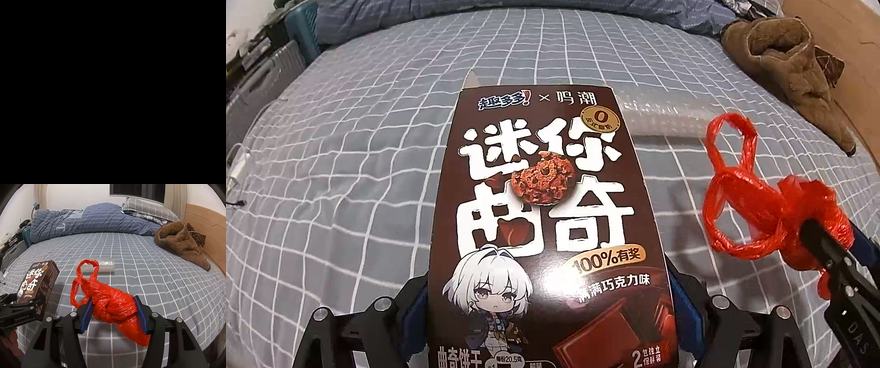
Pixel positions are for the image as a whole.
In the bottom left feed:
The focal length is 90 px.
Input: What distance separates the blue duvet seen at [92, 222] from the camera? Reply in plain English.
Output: The camera is 25.8 inches from the blue duvet seen at [92, 222].
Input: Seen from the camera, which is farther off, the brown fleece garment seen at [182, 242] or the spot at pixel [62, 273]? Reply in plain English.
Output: The more distant is the brown fleece garment seen at [182, 242].
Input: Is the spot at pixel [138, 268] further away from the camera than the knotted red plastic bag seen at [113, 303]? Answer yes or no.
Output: Yes.
